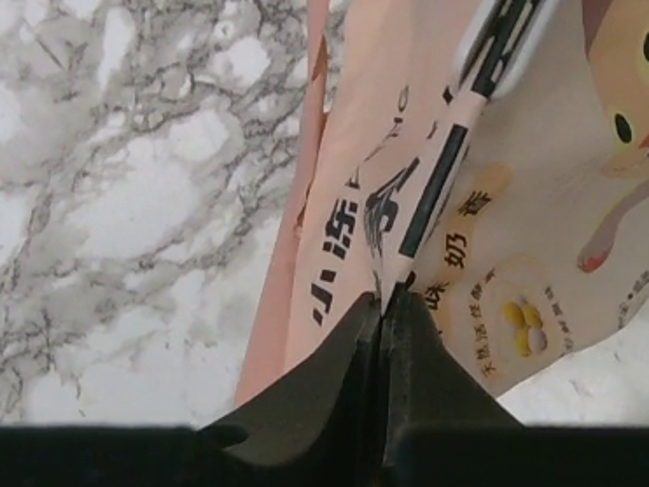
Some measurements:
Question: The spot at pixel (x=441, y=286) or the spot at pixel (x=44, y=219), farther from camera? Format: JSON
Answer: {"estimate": "spot at pixel (x=44, y=219)"}

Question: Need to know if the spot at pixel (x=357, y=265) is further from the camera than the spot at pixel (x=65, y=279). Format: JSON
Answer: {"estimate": false}

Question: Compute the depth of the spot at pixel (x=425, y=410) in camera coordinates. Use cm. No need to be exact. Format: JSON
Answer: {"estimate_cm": 8}

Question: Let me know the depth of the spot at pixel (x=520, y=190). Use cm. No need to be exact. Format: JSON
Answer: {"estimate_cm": 15}

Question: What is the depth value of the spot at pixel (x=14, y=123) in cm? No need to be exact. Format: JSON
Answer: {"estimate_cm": 38}

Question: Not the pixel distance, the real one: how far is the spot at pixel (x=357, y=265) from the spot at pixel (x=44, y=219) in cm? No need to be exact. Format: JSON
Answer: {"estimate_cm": 28}

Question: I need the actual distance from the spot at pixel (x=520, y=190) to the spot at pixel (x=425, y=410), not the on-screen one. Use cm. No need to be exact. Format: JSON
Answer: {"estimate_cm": 8}

